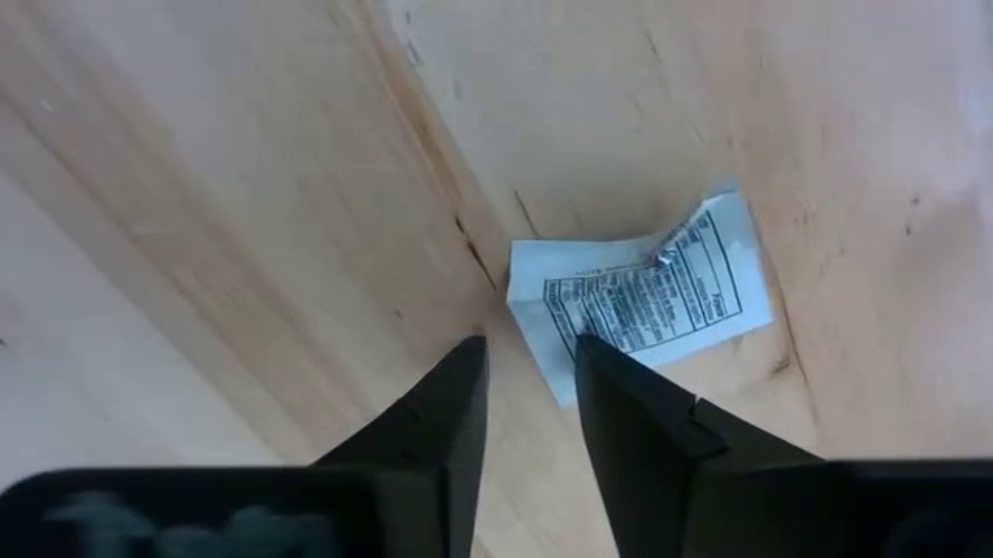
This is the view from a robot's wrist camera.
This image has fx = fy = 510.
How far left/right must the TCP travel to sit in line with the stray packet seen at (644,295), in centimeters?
Right by 1.8 cm.
